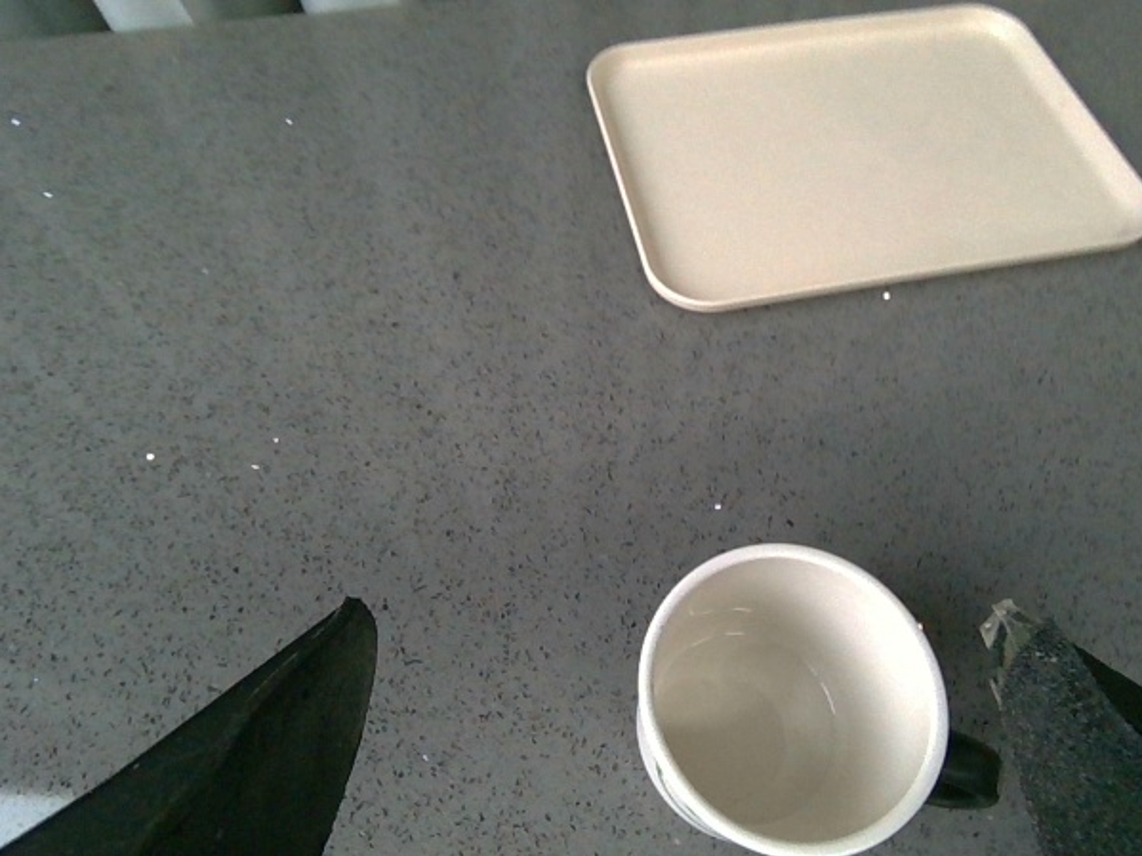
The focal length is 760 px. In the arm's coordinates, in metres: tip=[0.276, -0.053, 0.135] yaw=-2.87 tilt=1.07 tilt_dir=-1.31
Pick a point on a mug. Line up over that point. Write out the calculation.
Mug: pixel (794, 733)
Where the gripper would land: (599, 825)
Error right in the image ≈ 0.076 m
Error up in the image ≈ 0.035 m
Image right, in the arm's axes = (cos(yaw), sin(yaw)) = (cos(-2.87), sin(-2.87)) = (-0.963, -0.268)
Image up, in the arm's axes = (-sin(yaw), cos(yaw)) = (0.268, -0.963)
Move = error right × image right + error up × image up = 0.076 × (-0.963, -0.268) + 0.035 × (0.268, -0.963) = (-0.064, -0.054) m
New position = tip + move = (0.276, -0.053) + (-0.064, -0.054) = (0.212, -0.107) m
Distance to move = √((-0.064)² + (-0.054)²) = 0.084 m
Lined up before moving (within 0.02 m)? 0.084 ≥ 0.02, so no
